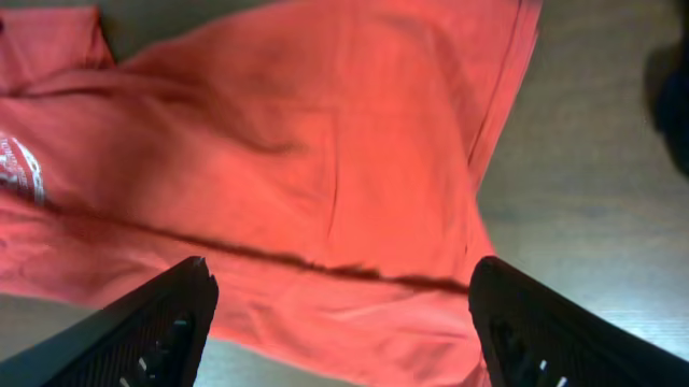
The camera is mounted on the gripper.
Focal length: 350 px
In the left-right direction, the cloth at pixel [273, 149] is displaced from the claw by 0.063 meters to the left.
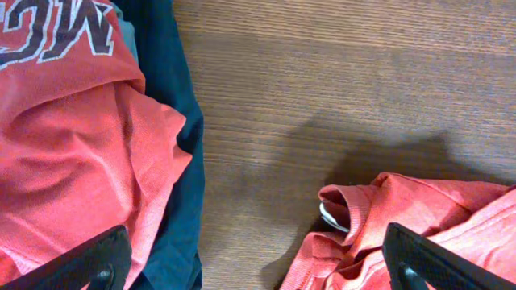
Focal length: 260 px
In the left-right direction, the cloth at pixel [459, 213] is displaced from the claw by 0.144 meters to the right.
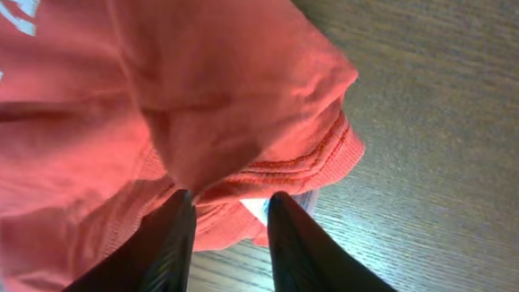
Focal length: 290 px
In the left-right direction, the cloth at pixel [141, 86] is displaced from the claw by 0.035 meters to the left.
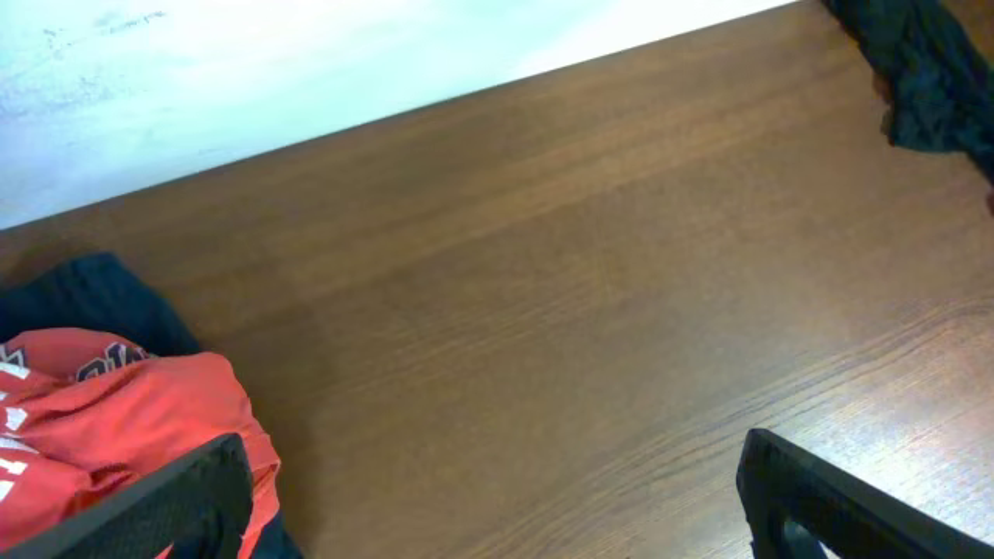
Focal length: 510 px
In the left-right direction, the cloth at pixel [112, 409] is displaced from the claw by 0.224 meters to the left.
